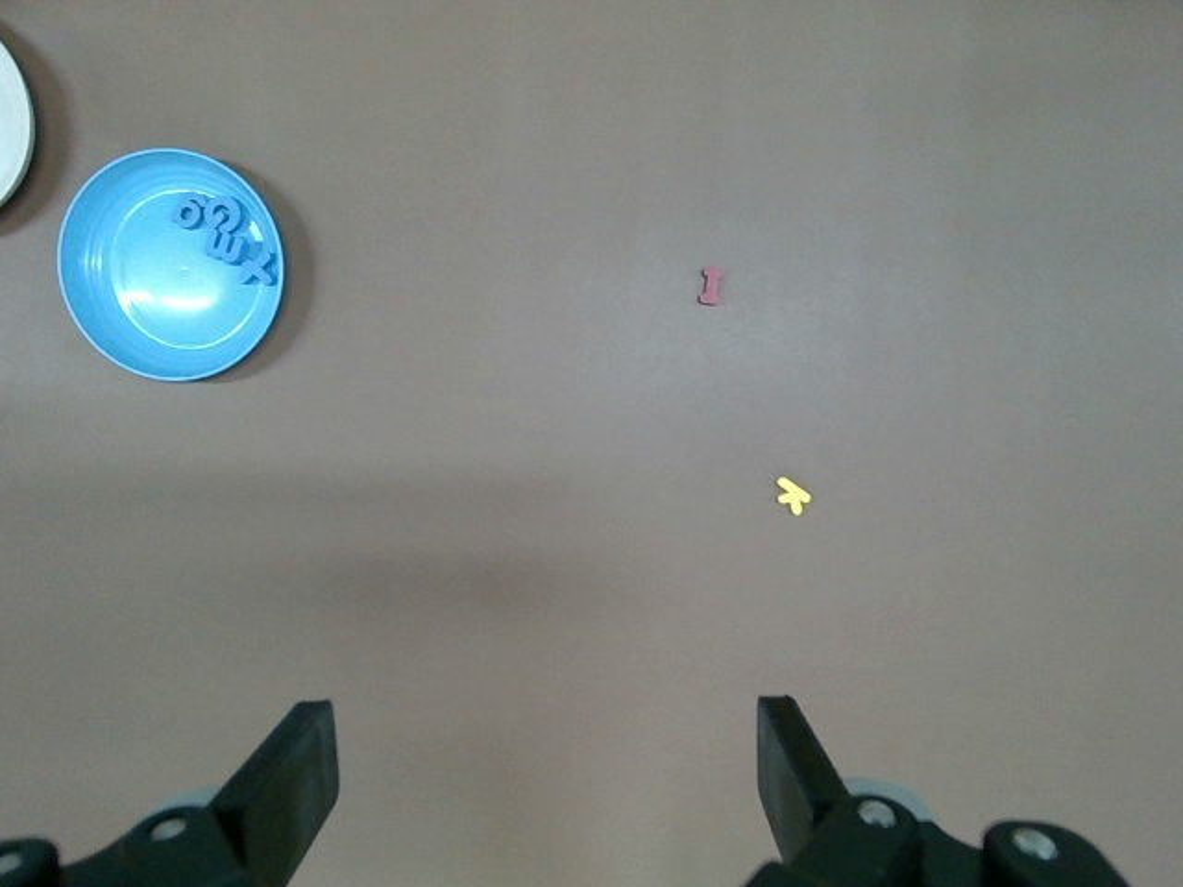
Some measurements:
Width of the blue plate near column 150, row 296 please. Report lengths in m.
0.196
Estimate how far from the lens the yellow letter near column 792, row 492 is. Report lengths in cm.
65.1
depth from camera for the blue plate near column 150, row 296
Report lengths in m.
0.641
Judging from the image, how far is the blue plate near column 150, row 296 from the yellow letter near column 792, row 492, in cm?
60.7
